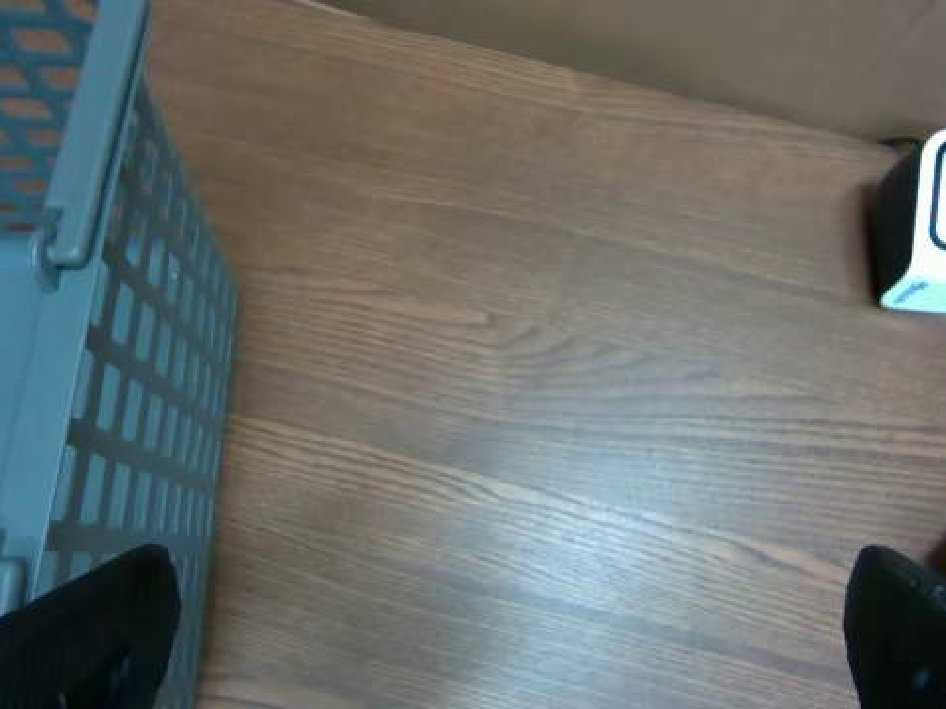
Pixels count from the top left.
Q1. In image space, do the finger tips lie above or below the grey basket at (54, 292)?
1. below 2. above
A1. 1.

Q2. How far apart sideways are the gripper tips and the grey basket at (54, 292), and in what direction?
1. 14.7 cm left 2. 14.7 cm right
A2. 1.

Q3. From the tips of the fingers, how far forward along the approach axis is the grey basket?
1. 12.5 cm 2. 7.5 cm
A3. 1.

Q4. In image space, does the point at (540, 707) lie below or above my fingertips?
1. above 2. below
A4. 2.

